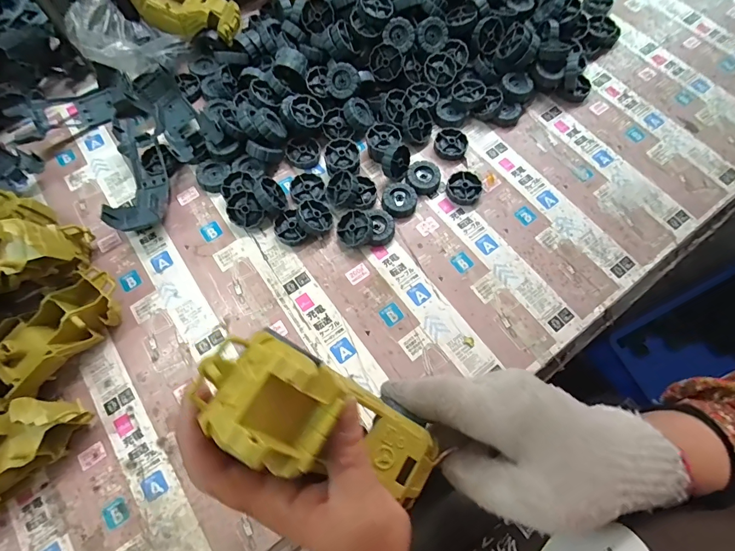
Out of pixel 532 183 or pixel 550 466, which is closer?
pixel 550 466

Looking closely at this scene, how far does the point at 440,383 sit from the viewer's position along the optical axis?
0.26 meters

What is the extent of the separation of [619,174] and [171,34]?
0.56 m

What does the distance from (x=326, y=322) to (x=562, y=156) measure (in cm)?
33.9

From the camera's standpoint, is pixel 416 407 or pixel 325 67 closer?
pixel 416 407

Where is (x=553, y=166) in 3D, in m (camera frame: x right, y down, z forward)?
(0.218, -0.128, 0.454)

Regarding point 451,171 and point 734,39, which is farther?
point 734,39

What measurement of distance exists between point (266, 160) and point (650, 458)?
41.4cm

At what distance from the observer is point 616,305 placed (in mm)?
400

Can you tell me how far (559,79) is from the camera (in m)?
0.47

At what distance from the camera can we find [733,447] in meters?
0.23

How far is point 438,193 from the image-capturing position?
0.45m

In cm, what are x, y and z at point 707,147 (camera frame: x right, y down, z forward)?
(39.8, -15.0, 45.4)

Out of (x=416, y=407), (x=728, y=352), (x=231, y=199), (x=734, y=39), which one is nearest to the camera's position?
(x=416, y=407)

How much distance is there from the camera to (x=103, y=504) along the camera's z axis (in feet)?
1.10

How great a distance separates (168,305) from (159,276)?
35mm

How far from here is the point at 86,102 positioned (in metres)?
0.47

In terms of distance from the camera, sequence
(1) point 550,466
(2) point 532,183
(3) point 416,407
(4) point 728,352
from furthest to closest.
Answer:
1. (4) point 728,352
2. (2) point 532,183
3. (3) point 416,407
4. (1) point 550,466

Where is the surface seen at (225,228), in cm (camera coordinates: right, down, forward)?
(-15.5, -5.1, 42.3)

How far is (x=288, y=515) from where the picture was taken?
0.20m

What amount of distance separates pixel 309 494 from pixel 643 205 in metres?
0.45

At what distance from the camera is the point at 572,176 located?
17.79 inches

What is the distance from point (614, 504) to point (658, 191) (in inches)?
14.45
